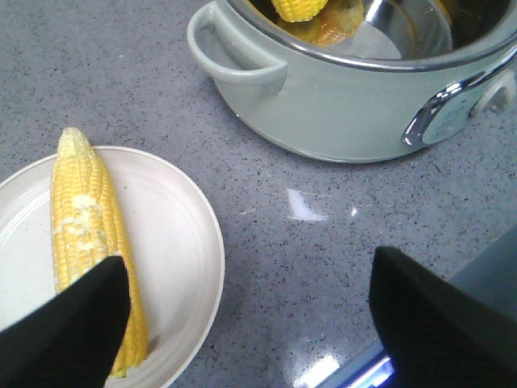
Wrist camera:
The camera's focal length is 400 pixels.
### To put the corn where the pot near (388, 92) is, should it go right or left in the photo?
right

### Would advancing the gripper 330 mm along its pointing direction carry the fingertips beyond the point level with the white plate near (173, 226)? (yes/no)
yes

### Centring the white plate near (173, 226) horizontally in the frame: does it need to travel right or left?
right

